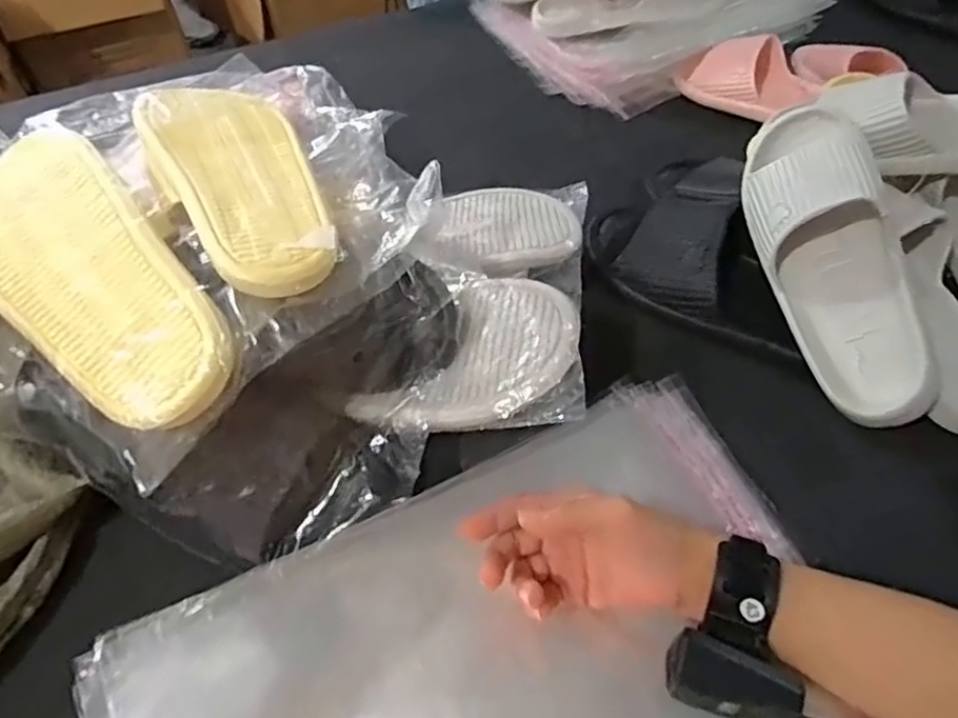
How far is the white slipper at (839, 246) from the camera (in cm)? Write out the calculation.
Edges: (784, 112), (890, 428)
Actual size across the line of sight ≈ 26.4 cm
Size in pixels = √((890 − 784)² + (428 − 112)²) = 333 px
Focal length ≈ 660 px
Depth = focal length × actual size ÷ size in pixels = 660 × 26.4 ÷ 333 = 52.3 cm
